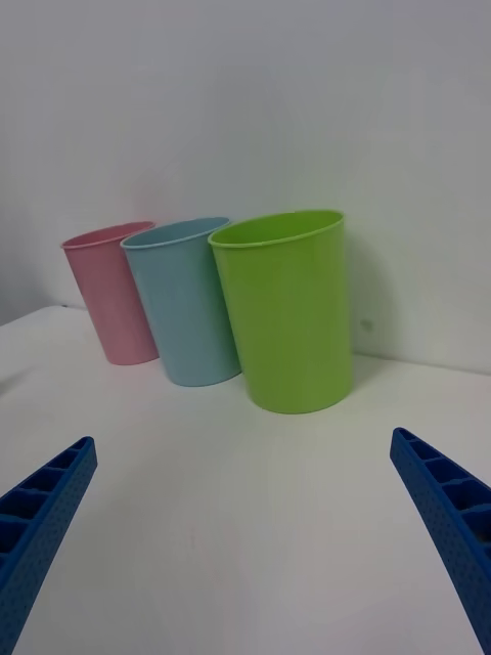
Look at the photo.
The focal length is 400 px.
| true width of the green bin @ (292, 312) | 14 cm. |
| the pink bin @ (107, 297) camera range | 66 cm. |
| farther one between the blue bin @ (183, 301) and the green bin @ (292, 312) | The blue bin. |
